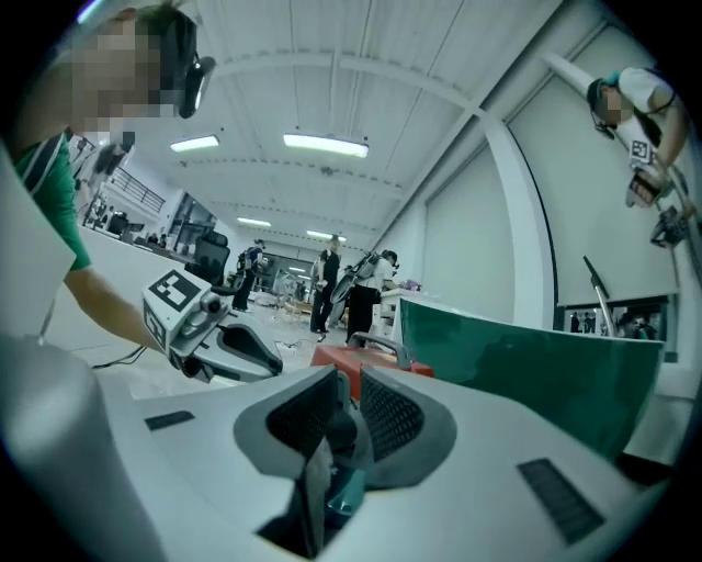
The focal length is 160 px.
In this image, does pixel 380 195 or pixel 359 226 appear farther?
pixel 359 226

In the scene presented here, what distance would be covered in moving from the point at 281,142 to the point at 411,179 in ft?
7.731

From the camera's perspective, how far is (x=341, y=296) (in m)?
2.102

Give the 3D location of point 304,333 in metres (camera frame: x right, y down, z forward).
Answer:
(-0.721, 0.772, 2.490)

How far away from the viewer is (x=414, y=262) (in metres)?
2.481

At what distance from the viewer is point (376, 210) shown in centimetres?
383.0

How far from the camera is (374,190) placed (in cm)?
286.0

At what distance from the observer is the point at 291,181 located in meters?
3.191

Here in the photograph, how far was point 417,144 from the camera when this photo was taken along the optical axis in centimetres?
187.8

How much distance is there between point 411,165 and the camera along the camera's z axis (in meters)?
2.285

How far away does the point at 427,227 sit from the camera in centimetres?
256.9

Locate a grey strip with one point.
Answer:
[318,478]

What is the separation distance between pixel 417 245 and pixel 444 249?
574mm

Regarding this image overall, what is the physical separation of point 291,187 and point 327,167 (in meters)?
1.525

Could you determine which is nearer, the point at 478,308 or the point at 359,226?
the point at 478,308

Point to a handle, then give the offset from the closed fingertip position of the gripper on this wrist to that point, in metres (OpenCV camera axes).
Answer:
[404, 355], offset (0.098, 0.068, 0.155)

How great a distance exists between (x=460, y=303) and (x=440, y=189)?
188.2cm

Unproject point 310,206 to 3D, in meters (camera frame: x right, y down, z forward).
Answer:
(-1.060, -2.069, 4.152)

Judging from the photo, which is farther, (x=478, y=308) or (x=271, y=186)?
(x=271, y=186)
